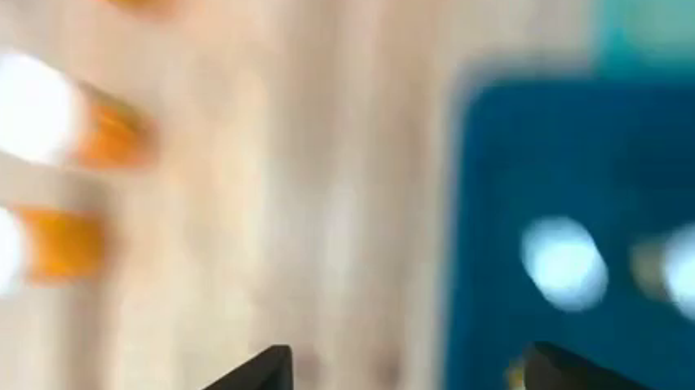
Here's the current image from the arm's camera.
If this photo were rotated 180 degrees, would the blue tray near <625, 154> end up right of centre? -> No
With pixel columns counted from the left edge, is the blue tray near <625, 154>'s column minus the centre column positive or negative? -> Positive
